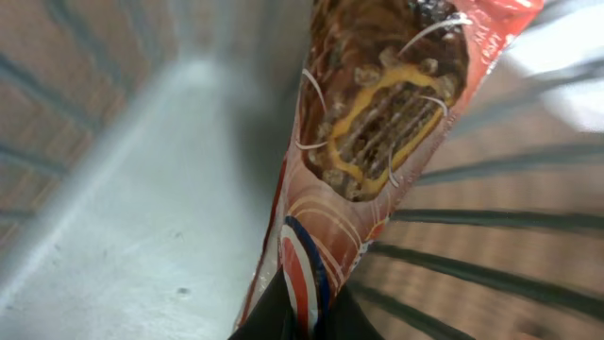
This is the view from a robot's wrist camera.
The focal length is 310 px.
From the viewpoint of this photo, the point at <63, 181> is 22 cm away.
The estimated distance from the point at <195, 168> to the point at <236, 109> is 6 cm.
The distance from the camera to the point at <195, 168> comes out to 25 cm.
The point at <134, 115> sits 24 cm from the camera.
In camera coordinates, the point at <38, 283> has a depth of 21 cm.
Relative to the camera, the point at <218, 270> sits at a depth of 24 cm.
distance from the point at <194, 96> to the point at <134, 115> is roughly 5 cm
